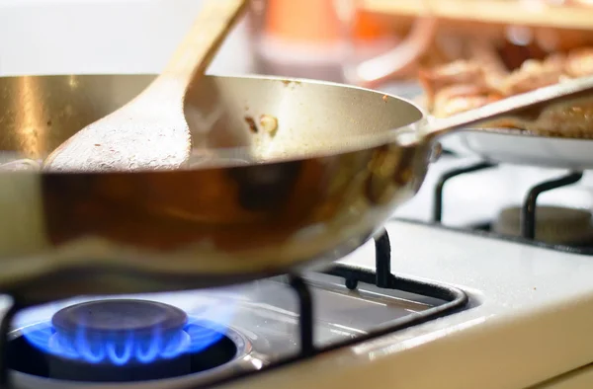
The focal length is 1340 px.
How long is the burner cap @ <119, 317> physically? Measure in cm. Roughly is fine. 8
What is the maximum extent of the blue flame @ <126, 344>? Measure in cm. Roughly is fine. 10
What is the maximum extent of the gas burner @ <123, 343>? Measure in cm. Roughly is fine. 13
